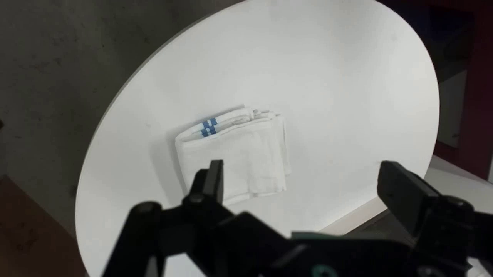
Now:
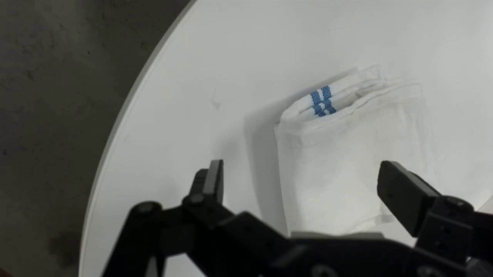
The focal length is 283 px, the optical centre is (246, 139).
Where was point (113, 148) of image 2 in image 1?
[92, 146]
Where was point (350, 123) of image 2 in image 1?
[220, 142]
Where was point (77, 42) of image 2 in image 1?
[94, 37]
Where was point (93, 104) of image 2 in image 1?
[105, 86]
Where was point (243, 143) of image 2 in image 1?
[167, 146]
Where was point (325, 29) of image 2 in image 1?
[217, 85]
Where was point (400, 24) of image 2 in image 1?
[276, 78]
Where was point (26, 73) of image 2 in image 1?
[55, 60]
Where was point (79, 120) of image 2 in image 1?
[95, 98]
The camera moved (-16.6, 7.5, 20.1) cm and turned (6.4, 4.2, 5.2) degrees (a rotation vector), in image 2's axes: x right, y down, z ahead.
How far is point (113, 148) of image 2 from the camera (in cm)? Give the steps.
In image 1: (92, 146)
Lens distortion: small
Corrected for the turn = (92, 146) rotated by (-6.4, -4.2, -5.2) degrees = (65, 195)
Disparity in x = 65 - 113 = -48 px
Pixels from centre = 65 - 246 = -181 px
Depth = (focal length × move right - pixels from centre × move ahead) / disparity = (283 × (-16.6) - (-181) × 20.1) / (-48) = (-4697.8 - (-3638.1)) / (-48) = -1059.7 / (-48) = 22.1 cm
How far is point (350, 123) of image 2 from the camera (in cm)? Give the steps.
In image 1: (220, 142)
Lens distortion: small
Corrected for the turn = (220, 142) rotated by (-6.4, -4.2, -5.2) degrees = (200, 177)
Disparity in x = 200 - 350 = -150 px
Pixels from centre = 200 - 246 = -46 px
Depth = (focal length × move right - pixels from centre × move ahead) / disparity = (283 × (-16.6) - (-46) × 20.1) / (-150) = (-4697.8 - (-924.6)) / (-150) = -3773.2 / (-150) = 25.2 cm
